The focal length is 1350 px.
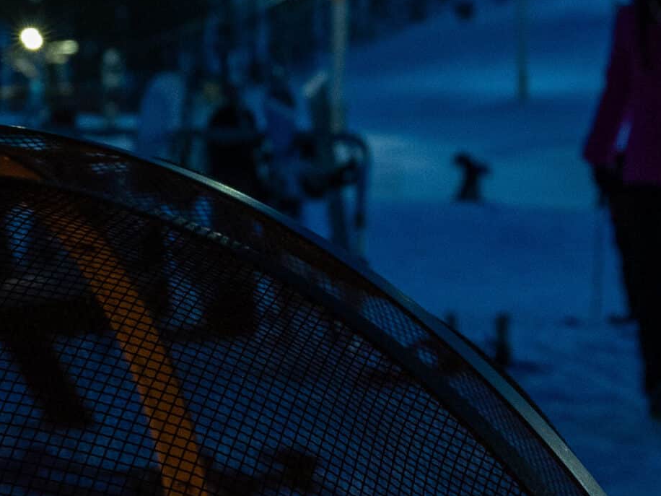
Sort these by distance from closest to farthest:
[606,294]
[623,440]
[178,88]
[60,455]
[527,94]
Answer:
[60,455] < [623,440] < [178,88] < [606,294] < [527,94]

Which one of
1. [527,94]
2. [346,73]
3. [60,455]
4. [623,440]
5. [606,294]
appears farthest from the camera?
[346,73]

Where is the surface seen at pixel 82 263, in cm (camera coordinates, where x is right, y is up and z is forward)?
(-31, -2, 168)

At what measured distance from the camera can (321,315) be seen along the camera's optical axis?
1701 mm

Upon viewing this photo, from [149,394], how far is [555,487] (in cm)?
53

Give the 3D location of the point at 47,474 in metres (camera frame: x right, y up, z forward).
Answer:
(-0.33, -0.26, 1.57)

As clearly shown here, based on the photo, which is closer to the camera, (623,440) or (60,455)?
(60,455)

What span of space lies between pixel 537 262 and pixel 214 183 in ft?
39.3

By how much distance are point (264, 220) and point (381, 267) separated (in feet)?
35.3

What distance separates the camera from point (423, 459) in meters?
1.66

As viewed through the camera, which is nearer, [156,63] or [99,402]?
[99,402]

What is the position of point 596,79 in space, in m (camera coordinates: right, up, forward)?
(7.83, 4.99, 40.59)

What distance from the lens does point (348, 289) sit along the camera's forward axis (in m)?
1.79

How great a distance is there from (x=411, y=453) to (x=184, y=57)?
236 ft

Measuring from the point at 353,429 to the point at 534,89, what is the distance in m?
39.5

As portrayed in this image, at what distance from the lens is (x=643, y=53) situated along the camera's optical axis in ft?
17.6

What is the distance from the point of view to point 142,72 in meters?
65.5

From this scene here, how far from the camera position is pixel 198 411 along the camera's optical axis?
1.71 metres

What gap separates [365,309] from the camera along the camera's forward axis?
5.77 ft

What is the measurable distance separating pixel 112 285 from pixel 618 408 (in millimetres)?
4666

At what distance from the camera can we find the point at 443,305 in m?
10.1

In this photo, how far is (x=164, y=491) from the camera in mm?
1766
